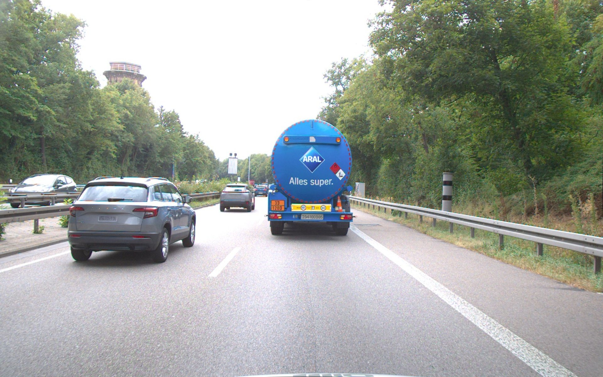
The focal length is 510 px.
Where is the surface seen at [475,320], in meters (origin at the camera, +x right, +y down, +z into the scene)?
(1.99, 1.52, 6.00)

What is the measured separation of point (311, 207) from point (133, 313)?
8045 mm

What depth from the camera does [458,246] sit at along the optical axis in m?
13.6

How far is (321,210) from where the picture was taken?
1629cm

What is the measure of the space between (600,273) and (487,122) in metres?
16.2

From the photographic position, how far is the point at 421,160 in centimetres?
3266

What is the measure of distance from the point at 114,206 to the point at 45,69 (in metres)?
40.5

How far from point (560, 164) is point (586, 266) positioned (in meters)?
12.9

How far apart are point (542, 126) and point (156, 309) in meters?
17.7

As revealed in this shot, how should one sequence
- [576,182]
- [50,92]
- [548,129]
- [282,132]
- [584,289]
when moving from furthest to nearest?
[50,92] > [548,129] > [576,182] > [282,132] > [584,289]

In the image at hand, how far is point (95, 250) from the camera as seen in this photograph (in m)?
8.12

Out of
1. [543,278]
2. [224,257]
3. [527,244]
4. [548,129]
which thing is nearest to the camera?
[543,278]

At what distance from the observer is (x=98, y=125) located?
56.6m

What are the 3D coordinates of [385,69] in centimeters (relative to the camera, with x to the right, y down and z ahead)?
(328, -460, 2117)

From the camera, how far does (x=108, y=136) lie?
2467 inches

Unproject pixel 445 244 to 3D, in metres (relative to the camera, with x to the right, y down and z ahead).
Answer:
(3.85, 1.55, 14.02)

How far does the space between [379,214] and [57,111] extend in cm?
3129

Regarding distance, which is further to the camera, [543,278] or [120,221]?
[543,278]

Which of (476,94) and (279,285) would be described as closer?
(279,285)

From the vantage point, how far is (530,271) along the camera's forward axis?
946cm

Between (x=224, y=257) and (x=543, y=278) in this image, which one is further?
(x=224, y=257)

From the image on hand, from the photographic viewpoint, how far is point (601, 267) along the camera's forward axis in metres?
9.46

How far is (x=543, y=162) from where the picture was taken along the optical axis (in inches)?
841
